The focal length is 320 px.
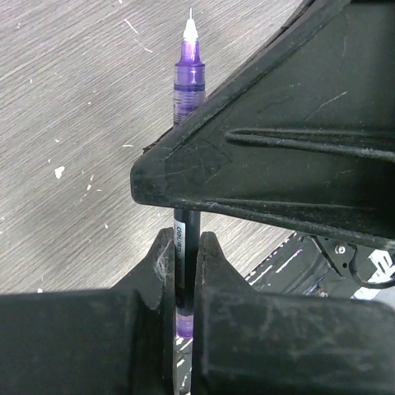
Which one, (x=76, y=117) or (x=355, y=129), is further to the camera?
(x=76, y=117)

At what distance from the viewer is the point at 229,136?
8.9cm

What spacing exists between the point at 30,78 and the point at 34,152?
0.064m

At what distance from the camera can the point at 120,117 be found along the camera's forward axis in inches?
11.70

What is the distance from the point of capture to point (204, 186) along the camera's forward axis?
9.6 cm

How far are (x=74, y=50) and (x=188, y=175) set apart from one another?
0.252 meters

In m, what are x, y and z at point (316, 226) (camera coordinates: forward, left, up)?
(0.089, -0.033, -0.008)

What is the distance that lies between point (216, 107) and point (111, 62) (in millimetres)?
249

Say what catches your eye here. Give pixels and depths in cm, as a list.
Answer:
- tabletop (23,123): 27.0 cm
- purple pen (189,74): 9.2 cm

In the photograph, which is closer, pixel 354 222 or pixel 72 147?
pixel 354 222

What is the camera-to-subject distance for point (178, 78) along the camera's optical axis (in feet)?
0.306

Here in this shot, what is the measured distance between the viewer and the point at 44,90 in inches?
10.87

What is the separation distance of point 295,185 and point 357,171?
0.017 m

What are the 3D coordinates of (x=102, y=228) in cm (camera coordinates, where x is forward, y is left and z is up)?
(28.9, 8.6, -2.8)

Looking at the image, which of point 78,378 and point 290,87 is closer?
point 78,378

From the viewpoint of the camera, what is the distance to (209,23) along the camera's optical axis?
0.328m

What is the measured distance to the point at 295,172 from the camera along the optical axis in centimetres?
9.1

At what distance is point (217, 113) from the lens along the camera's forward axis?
86 mm
